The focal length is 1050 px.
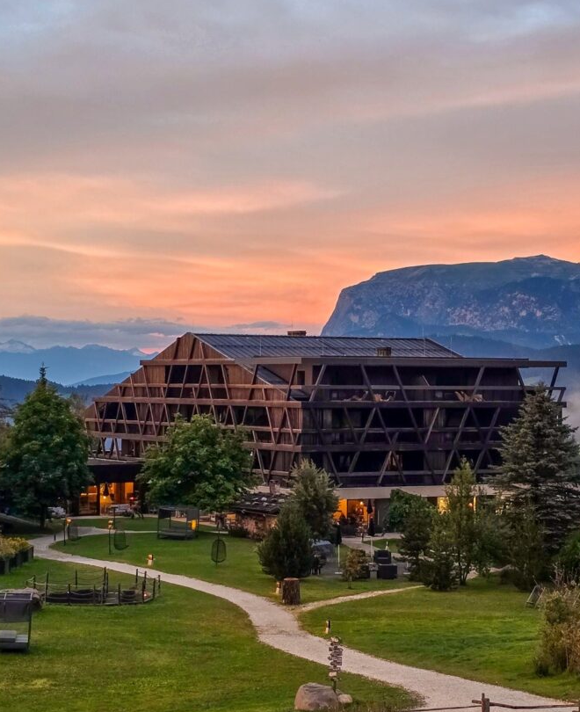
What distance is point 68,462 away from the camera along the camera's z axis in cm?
7427

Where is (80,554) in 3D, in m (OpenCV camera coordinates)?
(-12.31, 11.65, 61.38)

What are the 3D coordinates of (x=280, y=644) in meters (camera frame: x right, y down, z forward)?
(-0.32, 10.13, 36.78)

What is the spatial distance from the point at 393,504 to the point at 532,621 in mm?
38980

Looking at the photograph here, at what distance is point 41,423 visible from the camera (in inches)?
2962

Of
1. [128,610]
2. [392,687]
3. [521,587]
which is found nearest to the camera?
[392,687]

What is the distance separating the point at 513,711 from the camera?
2650cm

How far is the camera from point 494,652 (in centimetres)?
3417

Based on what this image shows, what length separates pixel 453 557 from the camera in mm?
53344

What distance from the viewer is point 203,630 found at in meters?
38.6

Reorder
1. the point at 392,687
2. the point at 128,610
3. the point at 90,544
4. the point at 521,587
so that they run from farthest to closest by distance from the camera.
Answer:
the point at 90,544 → the point at 521,587 → the point at 128,610 → the point at 392,687

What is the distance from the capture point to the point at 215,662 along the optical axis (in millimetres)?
33572

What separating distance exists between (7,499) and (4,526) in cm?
191

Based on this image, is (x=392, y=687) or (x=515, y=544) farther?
(x=515, y=544)

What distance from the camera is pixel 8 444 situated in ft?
246

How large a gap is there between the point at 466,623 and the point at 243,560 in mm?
23017

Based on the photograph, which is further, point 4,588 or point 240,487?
point 240,487

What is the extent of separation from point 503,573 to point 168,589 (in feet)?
58.9

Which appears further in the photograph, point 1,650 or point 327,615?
point 327,615

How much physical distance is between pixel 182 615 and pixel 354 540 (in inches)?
1410

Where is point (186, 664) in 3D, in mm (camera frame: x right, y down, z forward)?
(-3279, 9786, 33237)

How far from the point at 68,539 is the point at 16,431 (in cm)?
1085

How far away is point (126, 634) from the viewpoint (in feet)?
122
